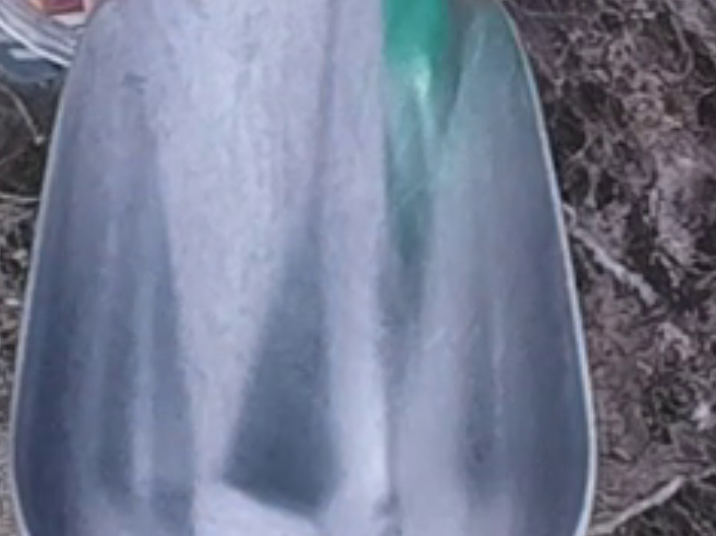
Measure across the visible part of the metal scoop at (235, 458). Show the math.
Physical span ≈ 5.6 cm
Endpoints: (13, 458), (592, 458)
Apparent span = 592 − 13 = 579 px
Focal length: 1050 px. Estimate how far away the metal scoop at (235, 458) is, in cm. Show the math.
Distance from the camera = focal length × physical span / apparent span = 1050 × 5.6 / 579 = 10.2 cm
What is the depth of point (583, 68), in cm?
27.1
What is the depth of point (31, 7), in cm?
17.3
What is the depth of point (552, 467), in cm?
9.9
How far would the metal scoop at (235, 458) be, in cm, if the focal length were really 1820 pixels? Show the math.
Distance from the camera = focal length × physical span / apparent span = 1820 × 5.6 / 579 = 17.6 cm
